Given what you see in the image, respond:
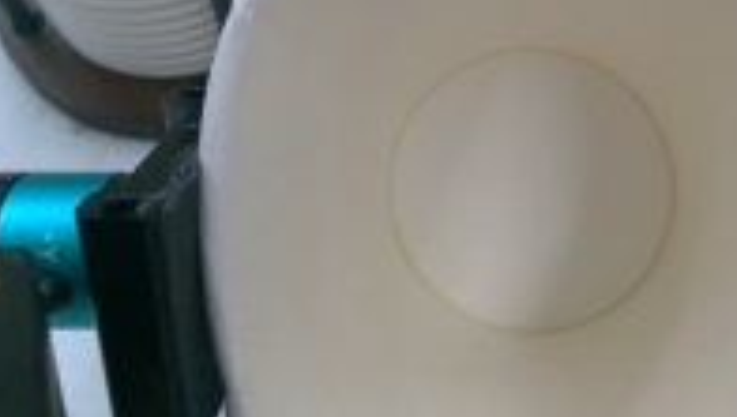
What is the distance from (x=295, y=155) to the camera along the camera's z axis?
0.096 metres

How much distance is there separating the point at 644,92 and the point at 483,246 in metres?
0.042

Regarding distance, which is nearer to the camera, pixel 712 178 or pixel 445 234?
pixel 712 178

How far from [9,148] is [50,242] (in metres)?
0.162

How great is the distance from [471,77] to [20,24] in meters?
0.143

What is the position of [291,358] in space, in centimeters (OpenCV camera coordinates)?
(-0.8, 1.6, 9.3)

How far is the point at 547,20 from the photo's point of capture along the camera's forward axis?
0.132m

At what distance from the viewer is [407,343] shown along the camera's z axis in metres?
0.126

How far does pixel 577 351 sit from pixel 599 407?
0.070 ft

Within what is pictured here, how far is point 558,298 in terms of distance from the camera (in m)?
0.152

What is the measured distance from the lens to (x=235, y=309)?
8.6 cm

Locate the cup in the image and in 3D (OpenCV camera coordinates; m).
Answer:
(539,212), at (0.032, 0.001, 0.151)

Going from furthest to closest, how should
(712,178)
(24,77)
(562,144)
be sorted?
(24,77), (562,144), (712,178)

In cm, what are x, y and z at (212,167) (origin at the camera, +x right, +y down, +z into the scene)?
(-1.5, -0.4, 8.4)

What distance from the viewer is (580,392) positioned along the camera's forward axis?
12.5 centimetres

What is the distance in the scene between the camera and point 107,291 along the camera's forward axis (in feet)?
0.254

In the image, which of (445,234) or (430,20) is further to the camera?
(445,234)

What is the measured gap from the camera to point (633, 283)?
14.8 cm
